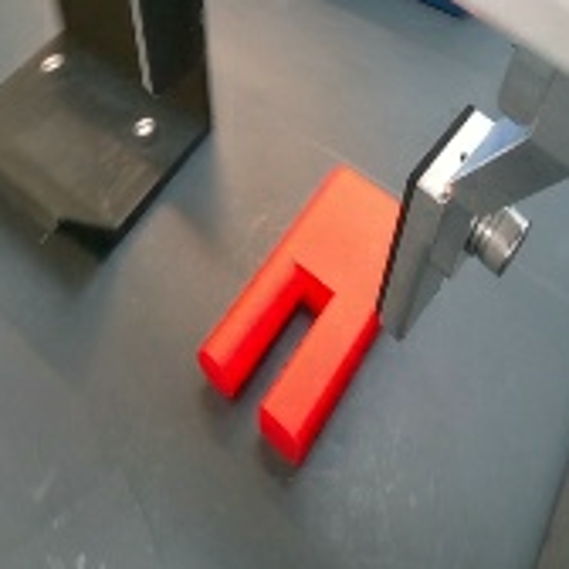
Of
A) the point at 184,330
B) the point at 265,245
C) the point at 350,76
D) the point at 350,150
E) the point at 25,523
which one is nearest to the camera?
the point at 25,523

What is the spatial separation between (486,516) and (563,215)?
0.13m

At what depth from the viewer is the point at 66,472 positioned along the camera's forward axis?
0.21 meters

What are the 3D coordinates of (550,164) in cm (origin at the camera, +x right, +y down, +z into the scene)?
(4.6, -1.6, 9.5)

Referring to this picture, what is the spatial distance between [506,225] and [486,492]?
0.402ft

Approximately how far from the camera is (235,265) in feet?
0.83

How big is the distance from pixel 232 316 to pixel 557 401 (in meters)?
0.14

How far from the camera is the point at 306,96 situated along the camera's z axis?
0.31 meters

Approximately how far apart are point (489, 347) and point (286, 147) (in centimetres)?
13.0

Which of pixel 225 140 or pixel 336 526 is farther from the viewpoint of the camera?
pixel 225 140

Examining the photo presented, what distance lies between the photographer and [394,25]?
13.55 inches

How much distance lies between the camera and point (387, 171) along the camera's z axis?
28.5cm

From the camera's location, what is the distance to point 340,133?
297mm

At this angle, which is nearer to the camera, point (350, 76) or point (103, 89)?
point (103, 89)

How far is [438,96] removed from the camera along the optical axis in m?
0.31

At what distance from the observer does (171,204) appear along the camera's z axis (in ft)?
0.89

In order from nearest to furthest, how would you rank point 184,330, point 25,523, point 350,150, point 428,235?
1. point 428,235
2. point 25,523
3. point 184,330
4. point 350,150

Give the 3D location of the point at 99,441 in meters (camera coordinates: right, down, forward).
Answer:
(-0.076, 0.048, 0.213)

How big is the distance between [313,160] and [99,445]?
15.4 centimetres

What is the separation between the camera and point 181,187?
27.6 centimetres

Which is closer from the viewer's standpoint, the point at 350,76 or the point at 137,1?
the point at 137,1

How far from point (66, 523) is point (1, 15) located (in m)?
0.28

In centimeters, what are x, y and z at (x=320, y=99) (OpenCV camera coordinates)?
(2.1, -8.1, 30.9)
